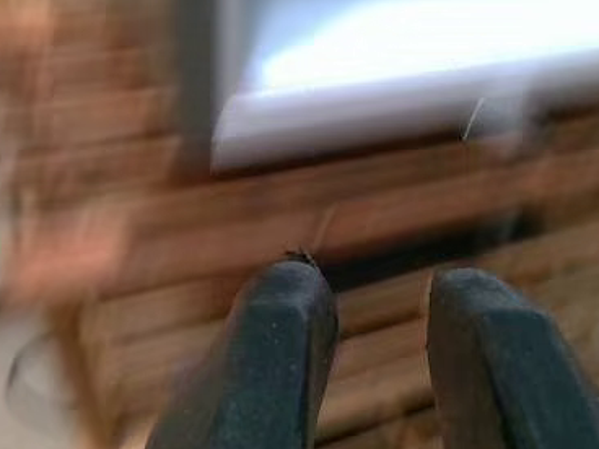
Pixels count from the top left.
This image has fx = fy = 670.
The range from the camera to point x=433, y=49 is 16.7 in.
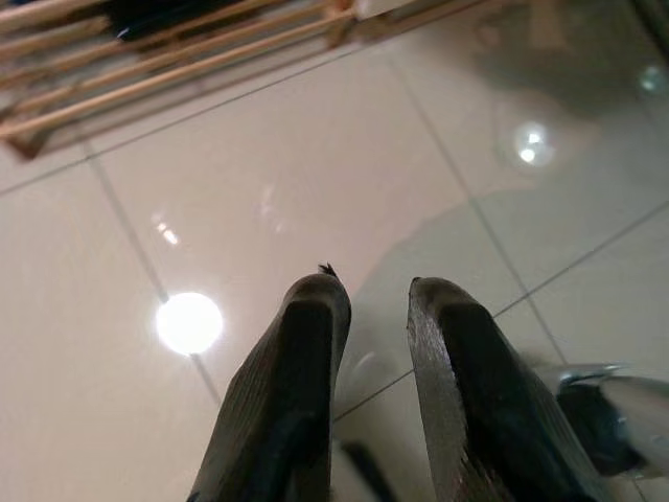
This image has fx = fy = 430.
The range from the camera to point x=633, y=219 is 35.1 in.
